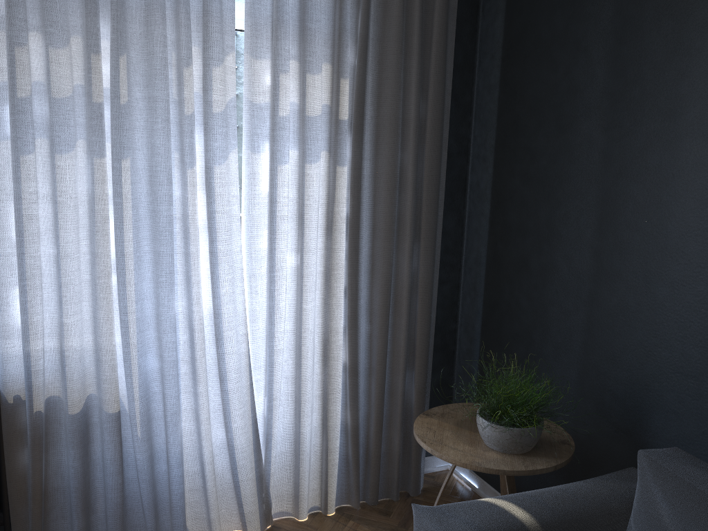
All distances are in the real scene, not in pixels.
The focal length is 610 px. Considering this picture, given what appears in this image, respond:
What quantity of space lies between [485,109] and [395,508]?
1.94 m

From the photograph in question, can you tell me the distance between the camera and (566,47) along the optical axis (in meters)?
2.41

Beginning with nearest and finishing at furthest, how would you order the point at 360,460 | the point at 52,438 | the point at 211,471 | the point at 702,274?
1. the point at 702,274
2. the point at 52,438
3. the point at 211,471
4. the point at 360,460

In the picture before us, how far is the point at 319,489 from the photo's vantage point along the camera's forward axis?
282 cm

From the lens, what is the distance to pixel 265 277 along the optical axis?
2535mm

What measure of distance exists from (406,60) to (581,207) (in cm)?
95

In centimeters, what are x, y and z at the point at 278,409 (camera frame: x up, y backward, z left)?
(-58, -263, 32)

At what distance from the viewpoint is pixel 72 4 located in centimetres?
210

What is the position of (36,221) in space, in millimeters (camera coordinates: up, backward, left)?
(187, -2130, 1104)

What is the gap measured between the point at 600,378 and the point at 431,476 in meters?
1.23

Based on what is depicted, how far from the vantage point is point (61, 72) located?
6.83ft

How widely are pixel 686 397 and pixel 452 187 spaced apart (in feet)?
4.78

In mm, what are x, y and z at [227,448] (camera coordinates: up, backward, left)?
(-727, -2574, 533)

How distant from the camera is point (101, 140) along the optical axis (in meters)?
2.16

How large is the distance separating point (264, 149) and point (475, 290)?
127 centimetres

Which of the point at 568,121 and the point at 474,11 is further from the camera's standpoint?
the point at 474,11

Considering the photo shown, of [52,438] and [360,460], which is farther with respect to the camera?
[360,460]

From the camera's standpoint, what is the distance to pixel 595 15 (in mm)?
2275

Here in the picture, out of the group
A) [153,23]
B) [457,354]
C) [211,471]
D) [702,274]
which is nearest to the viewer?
[702,274]

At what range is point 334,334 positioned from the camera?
2666mm

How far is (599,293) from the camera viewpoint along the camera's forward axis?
2.31 metres

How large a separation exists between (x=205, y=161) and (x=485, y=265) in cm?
141

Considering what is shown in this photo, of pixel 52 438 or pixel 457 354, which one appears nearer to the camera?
pixel 52 438
